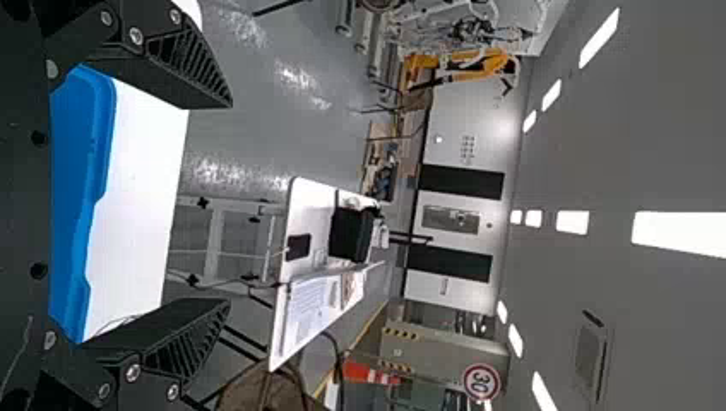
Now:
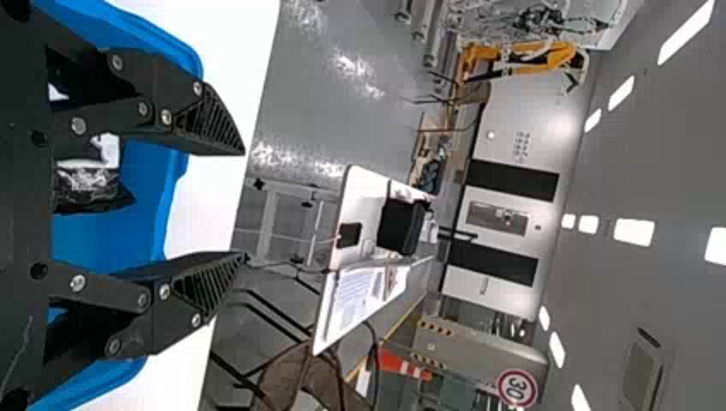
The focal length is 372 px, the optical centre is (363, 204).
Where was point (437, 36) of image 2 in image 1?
[378, 48]
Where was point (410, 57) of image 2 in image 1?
[353, 68]
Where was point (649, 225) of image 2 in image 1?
[585, 214]
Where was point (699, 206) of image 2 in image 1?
[624, 194]
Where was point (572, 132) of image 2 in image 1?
[513, 133]
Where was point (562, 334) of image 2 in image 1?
[519, 325]
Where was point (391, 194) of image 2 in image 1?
[339, 203]
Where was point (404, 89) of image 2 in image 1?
[350, 100]
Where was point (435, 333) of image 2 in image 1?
[401, 337]
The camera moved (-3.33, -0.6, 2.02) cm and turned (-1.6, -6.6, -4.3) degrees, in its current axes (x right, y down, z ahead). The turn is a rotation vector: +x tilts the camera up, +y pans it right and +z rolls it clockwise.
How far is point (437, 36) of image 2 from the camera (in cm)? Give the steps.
Match in image 1: (378, 48)
Lens distortion: small
Corrected for the turn = (378, 48) rotated by (1.6, 6.6, 4.3) degrees = (434, 37)
Disparity in x = 434 − 437 = -3 px, too small to triangulate
Depth by eye ≈ 394.2 cm
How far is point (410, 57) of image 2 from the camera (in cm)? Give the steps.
Match in image 1: (353, 68)
Lens distortion: small
Corrected for the turn = (353, 68) rotated by (1.6, 6.6, 4.3) degrees = (407, 57)
Disparity in x = 407 − 410 = -3 px, too small to triangulate
Depth by eye ≈ 359.2 cm
